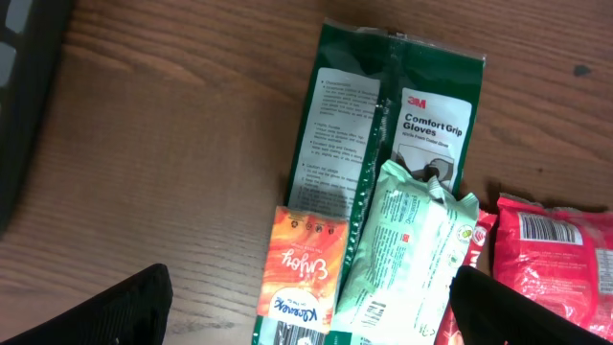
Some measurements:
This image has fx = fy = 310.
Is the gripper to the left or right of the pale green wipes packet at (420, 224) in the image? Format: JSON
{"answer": "left"}
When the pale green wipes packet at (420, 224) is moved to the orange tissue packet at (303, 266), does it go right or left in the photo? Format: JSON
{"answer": "left"}
